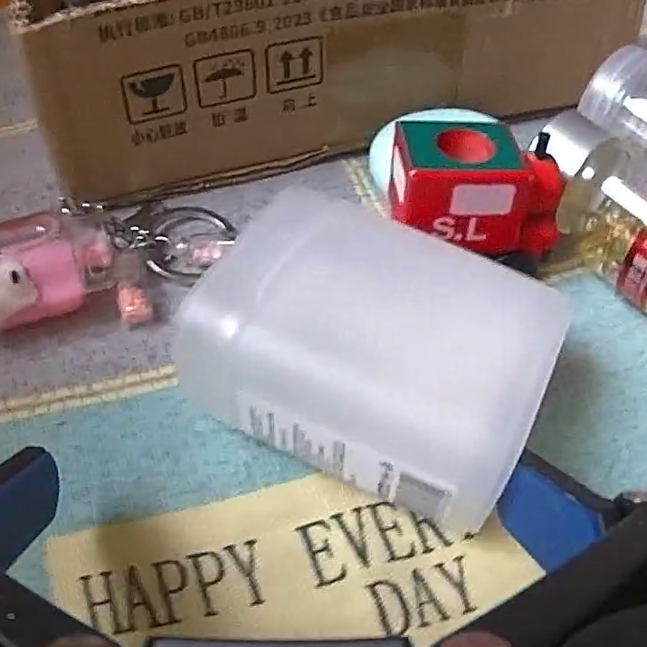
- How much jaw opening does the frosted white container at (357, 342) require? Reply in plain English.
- Edge to edge, the frosted white container at (357, 342) spans 8 cm.
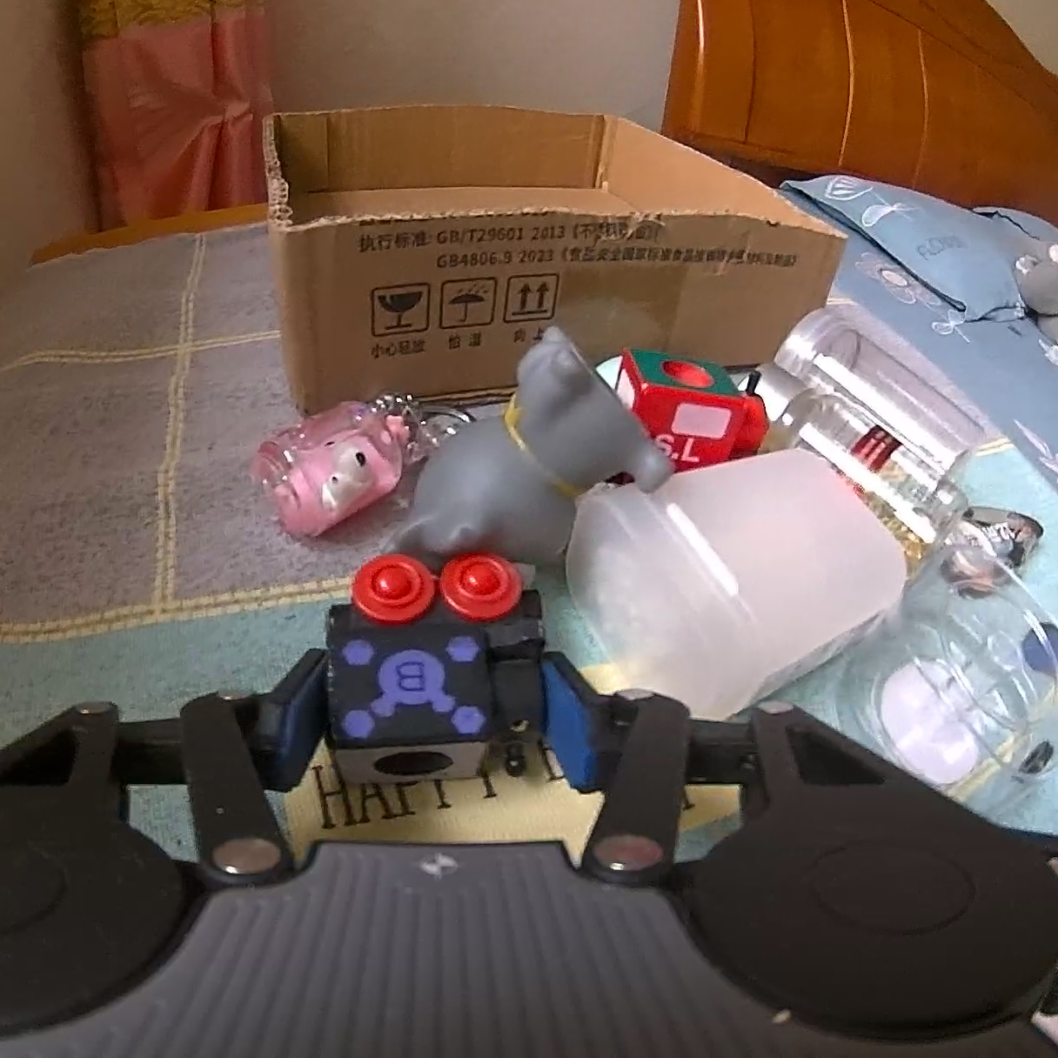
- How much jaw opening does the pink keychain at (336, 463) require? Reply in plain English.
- Edge to edge, the pink keychain at (336, 463) spans 3 cm.
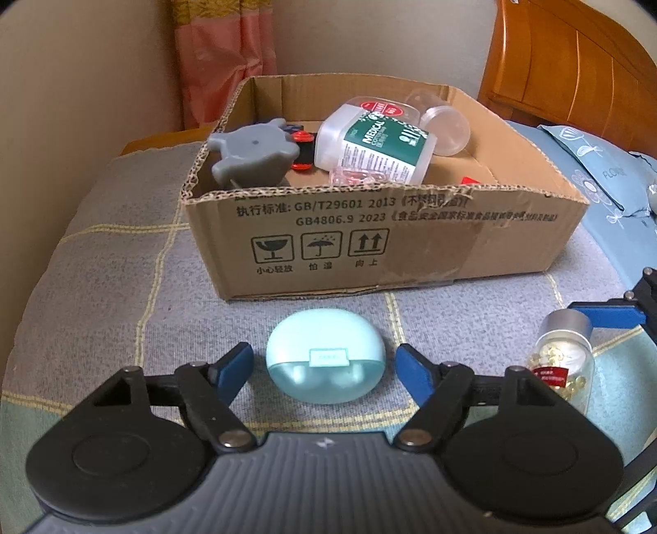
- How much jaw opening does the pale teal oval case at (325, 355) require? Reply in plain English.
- Edge to edge, the pale teal oval case at (325, 355) spans 6 cm.
